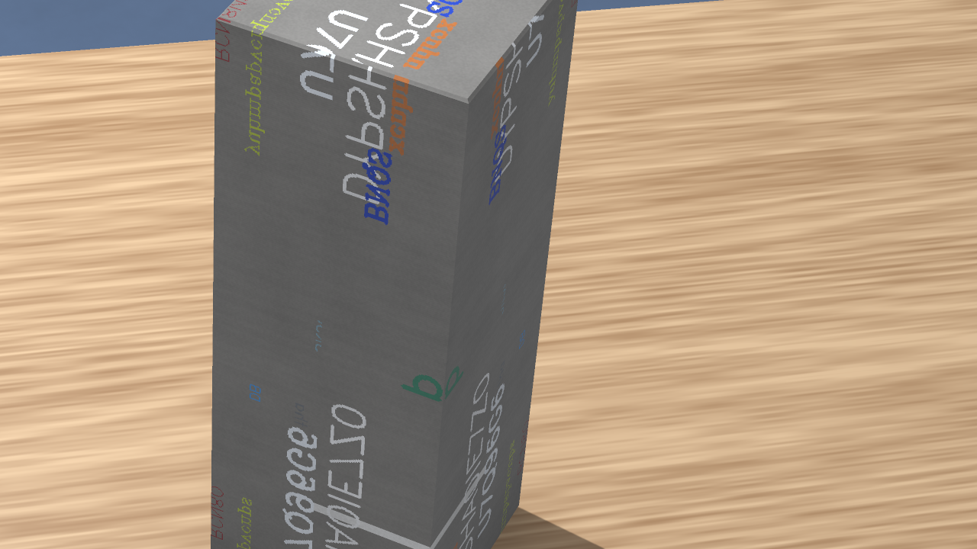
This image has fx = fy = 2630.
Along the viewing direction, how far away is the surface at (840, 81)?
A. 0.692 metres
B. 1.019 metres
B

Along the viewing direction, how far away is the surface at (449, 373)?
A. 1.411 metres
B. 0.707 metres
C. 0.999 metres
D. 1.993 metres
B

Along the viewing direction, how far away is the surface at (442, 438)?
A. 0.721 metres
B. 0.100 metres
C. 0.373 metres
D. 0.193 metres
A

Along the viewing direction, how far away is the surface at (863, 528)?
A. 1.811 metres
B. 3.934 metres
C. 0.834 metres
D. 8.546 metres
C

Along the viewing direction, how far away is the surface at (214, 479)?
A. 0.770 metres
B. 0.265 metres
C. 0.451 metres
A

